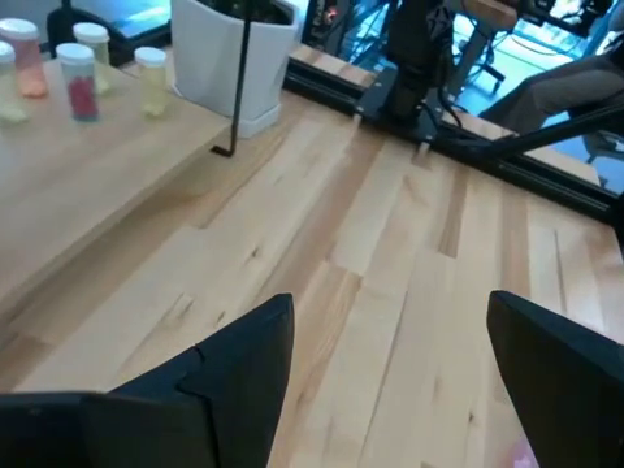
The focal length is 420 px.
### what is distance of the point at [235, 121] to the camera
approximately 18.8 in

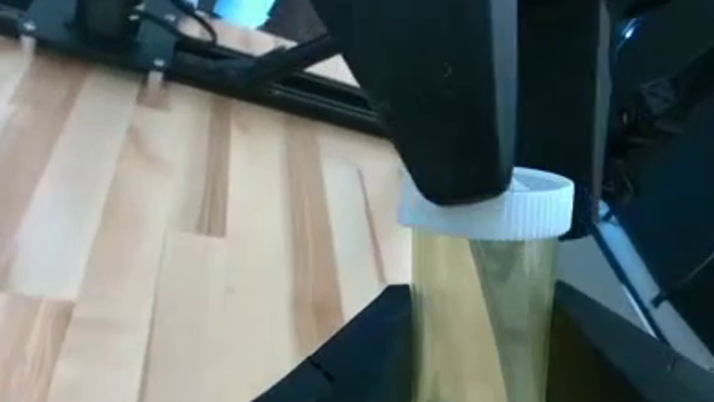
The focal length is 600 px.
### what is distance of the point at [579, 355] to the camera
approximately 3.1 in

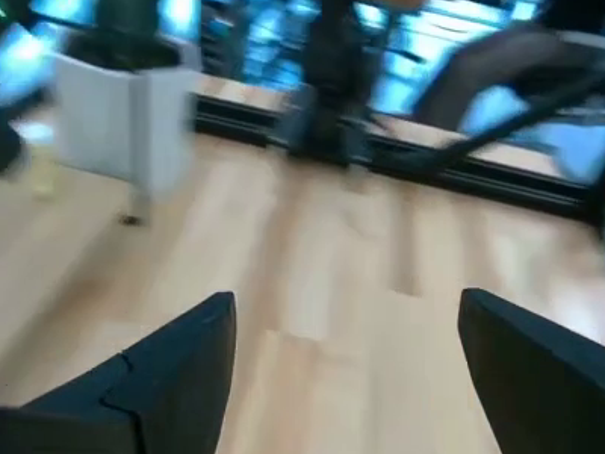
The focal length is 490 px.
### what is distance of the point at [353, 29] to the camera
approximately 21.3 in

